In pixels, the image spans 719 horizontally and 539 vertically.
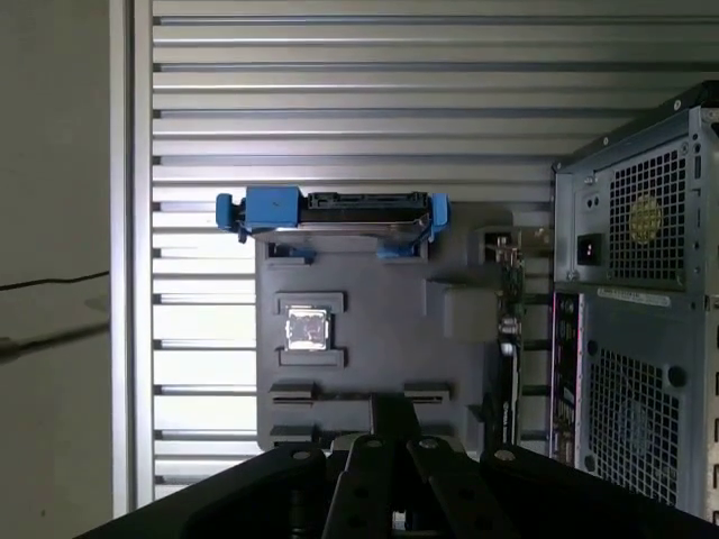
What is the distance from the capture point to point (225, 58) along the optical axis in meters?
0.38

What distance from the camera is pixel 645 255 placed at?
0.907 feet

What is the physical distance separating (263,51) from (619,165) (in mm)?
295

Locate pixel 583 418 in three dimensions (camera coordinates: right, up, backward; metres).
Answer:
(0.162, -0.105, -0.319)

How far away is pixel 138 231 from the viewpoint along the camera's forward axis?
381mm

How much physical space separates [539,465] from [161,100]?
15.65 inches

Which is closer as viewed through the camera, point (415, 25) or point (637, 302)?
point (637, 302)

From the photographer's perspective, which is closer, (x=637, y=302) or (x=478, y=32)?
(x=637, y=302)

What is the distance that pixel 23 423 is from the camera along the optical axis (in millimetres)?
1196

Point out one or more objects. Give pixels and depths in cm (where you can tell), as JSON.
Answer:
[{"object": "case", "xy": [629, 336], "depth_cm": 26.5}, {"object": "upright card", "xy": [507, 327]}]

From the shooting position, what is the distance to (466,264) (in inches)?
14.61

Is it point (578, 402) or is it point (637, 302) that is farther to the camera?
point (578, 402)

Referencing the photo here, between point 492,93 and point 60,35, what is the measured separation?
4.324 ft

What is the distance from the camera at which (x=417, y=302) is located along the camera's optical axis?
372 mm

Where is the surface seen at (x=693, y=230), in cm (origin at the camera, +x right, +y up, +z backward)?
(16.3, 2.1, -21.4)

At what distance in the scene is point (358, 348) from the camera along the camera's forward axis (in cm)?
37.3

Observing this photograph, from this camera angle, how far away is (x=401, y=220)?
0.22 meters

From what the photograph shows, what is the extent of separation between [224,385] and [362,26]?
12.99 inches
